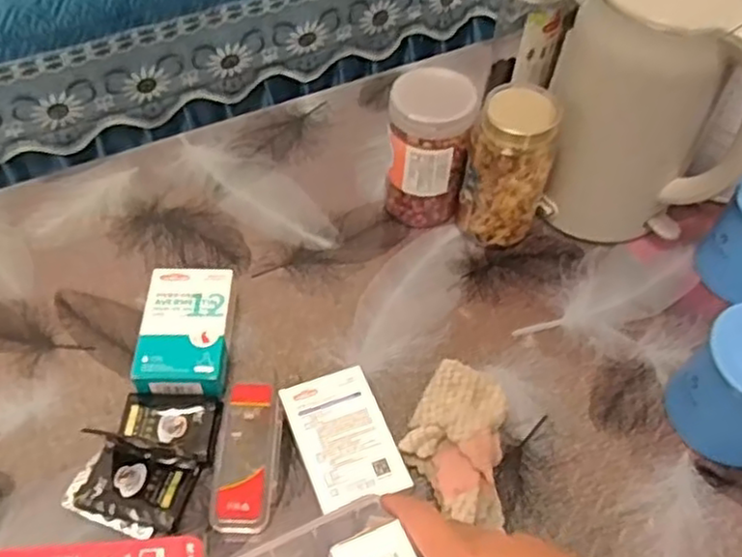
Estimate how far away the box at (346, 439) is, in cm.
58.5
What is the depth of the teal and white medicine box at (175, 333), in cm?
63.9
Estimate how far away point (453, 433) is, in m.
0.549
